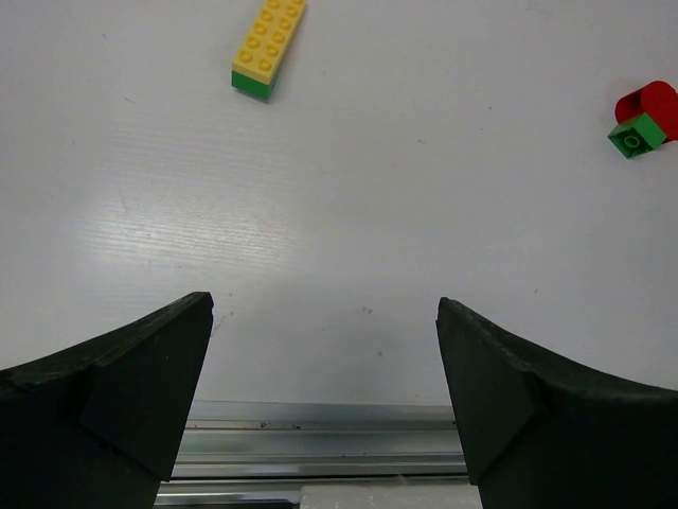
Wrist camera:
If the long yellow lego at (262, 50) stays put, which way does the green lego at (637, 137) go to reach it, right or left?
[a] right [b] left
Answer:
b
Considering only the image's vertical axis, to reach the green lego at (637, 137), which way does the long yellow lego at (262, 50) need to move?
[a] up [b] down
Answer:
b
